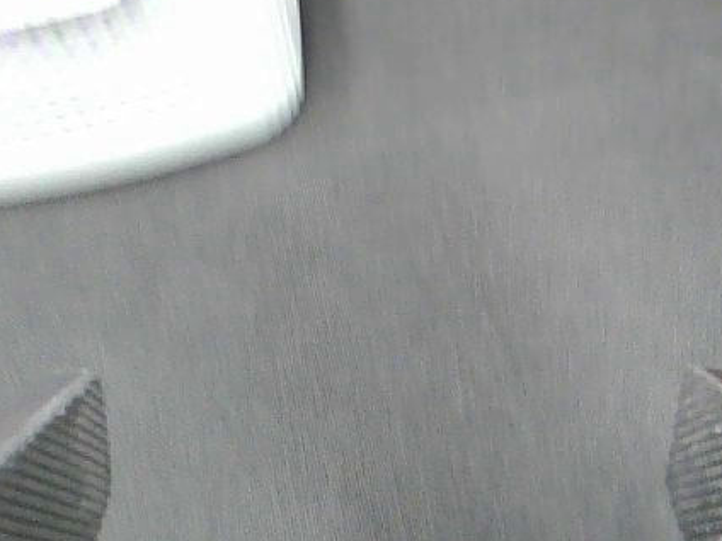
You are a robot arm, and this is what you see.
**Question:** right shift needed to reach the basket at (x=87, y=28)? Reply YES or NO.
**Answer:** NO

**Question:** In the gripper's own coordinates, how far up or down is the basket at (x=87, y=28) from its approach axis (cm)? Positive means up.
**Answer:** +1.7

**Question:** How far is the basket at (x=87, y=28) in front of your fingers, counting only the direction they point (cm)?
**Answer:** 26.3

